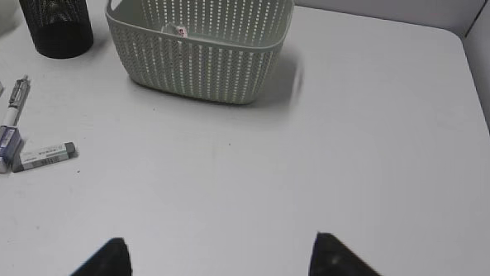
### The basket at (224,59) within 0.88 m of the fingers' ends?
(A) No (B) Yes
B

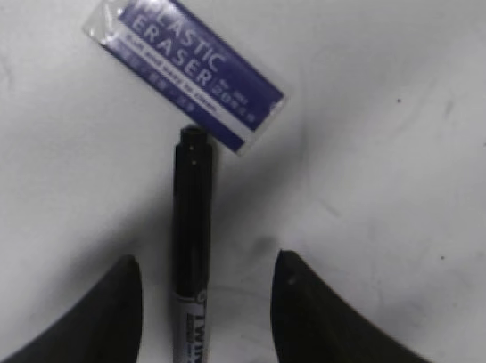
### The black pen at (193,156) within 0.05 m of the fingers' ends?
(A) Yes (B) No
A

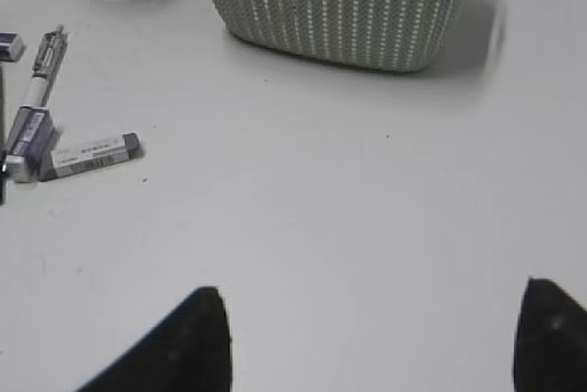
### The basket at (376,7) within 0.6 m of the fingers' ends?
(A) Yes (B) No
A

